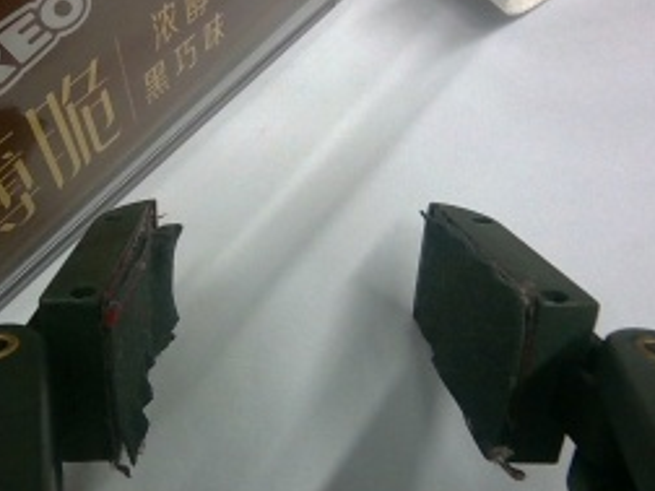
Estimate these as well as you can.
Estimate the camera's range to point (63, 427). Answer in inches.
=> 2.6 inches, roughly.
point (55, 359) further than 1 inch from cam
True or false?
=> True.
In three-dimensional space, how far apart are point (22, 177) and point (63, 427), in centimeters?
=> About 4.5 centimeters.
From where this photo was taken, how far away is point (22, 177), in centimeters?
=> About 8.8 centimeters from the camera.
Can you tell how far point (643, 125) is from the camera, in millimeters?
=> Its depth is about 149 millimeters.
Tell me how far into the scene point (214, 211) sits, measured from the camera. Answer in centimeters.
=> That's 12.3 centimeters.
